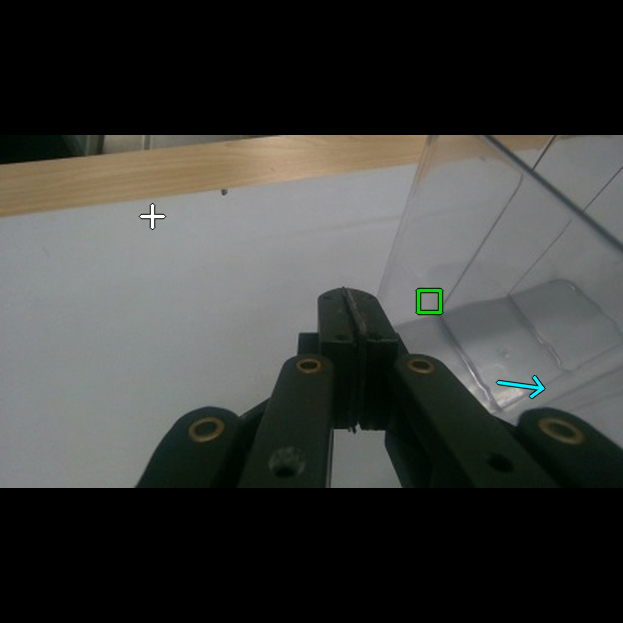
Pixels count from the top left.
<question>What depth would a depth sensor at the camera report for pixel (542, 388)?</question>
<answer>13.4 centimeters</answer>
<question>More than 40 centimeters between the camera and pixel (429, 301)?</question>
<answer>no</answer>
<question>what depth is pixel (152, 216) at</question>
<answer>19.7 centimeters</answer>
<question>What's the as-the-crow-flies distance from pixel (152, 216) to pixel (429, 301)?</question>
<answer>17.2 centimeters</answer>
